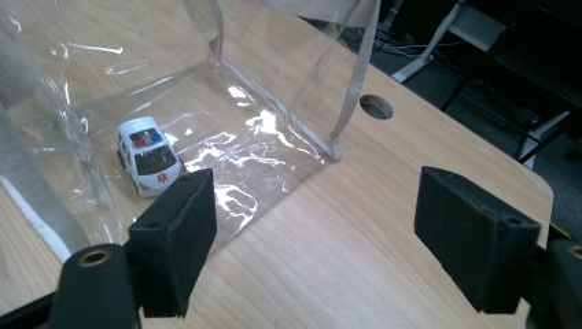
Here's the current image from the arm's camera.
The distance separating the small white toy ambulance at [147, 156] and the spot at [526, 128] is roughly 211 cm.
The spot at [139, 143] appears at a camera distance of 24 cm.
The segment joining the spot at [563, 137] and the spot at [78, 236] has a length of 234 cm.
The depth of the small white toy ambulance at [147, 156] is 24 cm.
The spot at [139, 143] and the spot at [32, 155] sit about 13 cm from each other.
